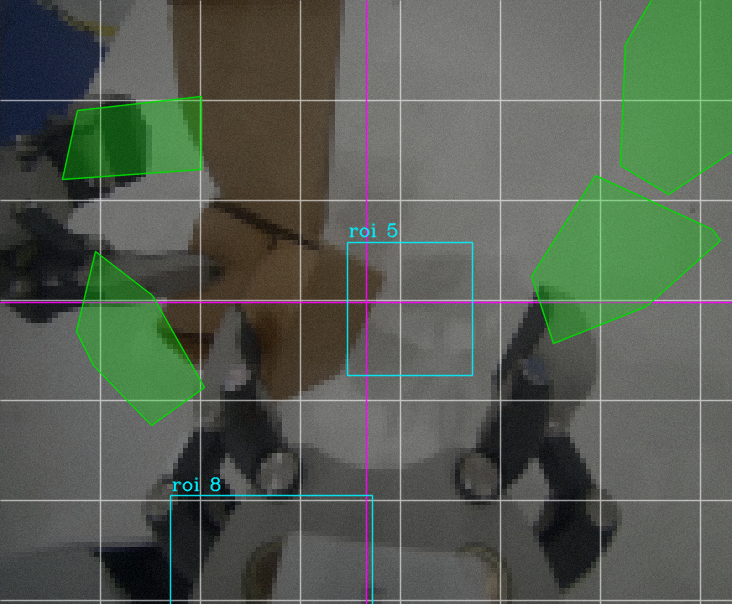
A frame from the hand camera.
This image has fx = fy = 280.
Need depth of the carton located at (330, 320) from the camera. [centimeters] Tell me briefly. Looks like 14.4 centimeters.
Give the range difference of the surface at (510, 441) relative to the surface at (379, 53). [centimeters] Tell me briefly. -14.5 centimeters.
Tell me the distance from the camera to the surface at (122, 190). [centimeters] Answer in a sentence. The depth is 30.9 centimeters.
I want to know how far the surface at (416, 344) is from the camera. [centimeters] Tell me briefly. Around 17.3 centimeters.
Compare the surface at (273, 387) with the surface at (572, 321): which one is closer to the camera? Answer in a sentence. The surface at (572, 321) is closer.
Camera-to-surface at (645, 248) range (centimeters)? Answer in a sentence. That's 13.9 centimeters.
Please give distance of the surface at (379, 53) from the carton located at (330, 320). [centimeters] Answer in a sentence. They're about 21.2 centimeters apart.
